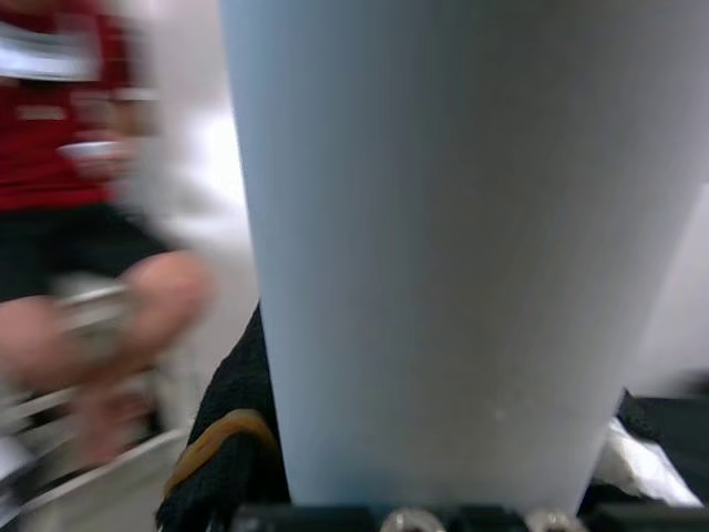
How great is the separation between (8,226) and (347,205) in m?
1.091

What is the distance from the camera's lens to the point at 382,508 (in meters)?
0.068

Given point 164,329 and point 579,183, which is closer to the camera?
point 579,183

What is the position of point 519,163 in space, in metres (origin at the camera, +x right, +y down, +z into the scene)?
(0.016, -0.010, 0.043)

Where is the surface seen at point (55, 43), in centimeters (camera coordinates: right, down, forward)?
(-61.6, -45.2, 92.4)

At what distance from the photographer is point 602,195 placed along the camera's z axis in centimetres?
4.6

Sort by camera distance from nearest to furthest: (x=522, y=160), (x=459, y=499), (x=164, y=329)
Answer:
1. (x=522, y=160)
2. (x=459, y=499)
3. (x=164, y=329)

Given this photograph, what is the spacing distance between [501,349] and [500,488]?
2.5 cm

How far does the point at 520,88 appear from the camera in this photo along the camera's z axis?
0.041 m

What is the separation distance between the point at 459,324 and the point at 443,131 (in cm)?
2.2

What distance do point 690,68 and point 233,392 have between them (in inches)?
2.74

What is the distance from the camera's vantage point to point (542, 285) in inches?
1.95

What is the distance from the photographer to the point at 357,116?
45 mm

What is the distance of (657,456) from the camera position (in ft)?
0.225

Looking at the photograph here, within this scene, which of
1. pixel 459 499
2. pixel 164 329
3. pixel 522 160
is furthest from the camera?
pixel 164 329

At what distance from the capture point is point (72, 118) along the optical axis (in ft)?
3.177

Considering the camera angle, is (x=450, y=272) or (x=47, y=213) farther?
(x=47, y=213)

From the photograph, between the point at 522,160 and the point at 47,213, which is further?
the point at 47,213

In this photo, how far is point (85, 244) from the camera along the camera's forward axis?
0.929 metres

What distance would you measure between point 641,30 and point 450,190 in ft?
0.070

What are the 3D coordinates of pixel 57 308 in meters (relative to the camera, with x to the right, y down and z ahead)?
(-0.552, 0.086, 0.830)

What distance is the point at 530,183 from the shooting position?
0.145 ft
